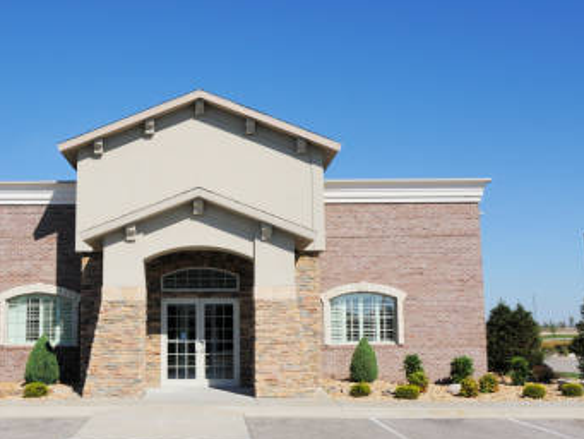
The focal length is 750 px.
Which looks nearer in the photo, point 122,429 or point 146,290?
point 122,429

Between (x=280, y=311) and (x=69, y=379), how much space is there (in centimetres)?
752

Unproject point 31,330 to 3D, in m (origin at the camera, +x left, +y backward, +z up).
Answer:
(8.20, -23.17, -3.51)

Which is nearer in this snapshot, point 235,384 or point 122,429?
point 122,429

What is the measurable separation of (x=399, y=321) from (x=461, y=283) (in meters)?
2.34

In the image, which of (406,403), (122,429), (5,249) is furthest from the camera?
(5,249)

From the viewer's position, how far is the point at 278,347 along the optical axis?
64.5 ft

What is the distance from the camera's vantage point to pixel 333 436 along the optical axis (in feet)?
50.2

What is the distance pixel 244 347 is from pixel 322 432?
6.74 metres

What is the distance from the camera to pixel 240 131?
877 inches

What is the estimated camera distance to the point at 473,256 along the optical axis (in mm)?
25037

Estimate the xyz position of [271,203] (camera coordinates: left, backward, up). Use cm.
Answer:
(61, -2211, 48)

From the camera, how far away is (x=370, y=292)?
80.5ft

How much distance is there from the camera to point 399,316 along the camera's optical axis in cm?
2450

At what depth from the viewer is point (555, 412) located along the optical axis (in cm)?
1861

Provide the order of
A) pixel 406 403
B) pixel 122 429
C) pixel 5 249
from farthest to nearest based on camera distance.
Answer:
1. pixel 5 249
2. pixel 406 403
3. pixel 122 429

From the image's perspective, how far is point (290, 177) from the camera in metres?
22.2

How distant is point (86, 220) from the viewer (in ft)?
70.2

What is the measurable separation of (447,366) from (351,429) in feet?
30.2

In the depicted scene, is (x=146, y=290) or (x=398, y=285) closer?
(x=146, y=290)

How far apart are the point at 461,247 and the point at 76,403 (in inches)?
521

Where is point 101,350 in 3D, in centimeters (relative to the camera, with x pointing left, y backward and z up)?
(493, -1927, -341)

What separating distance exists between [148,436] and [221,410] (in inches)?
119
